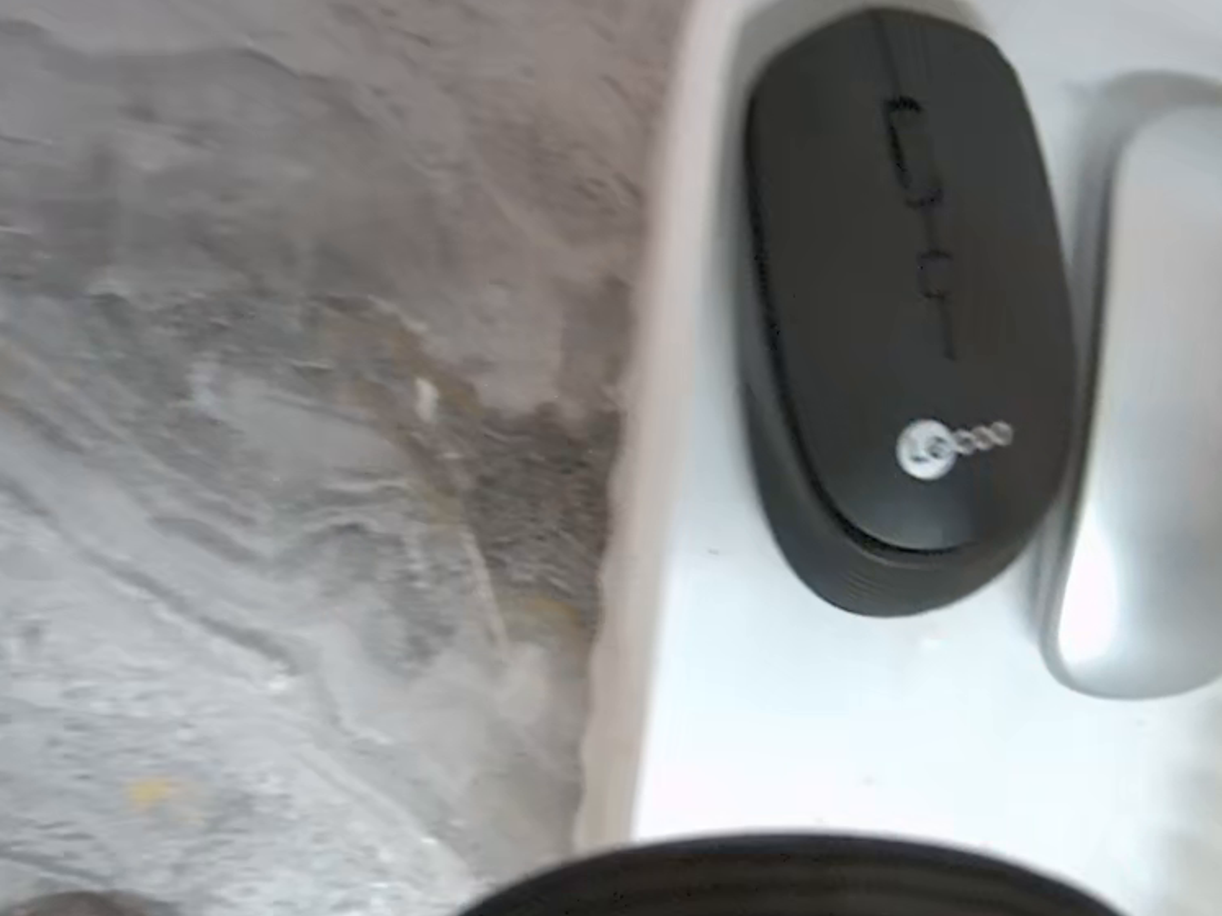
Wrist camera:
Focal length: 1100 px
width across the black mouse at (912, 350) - 0.06 metres
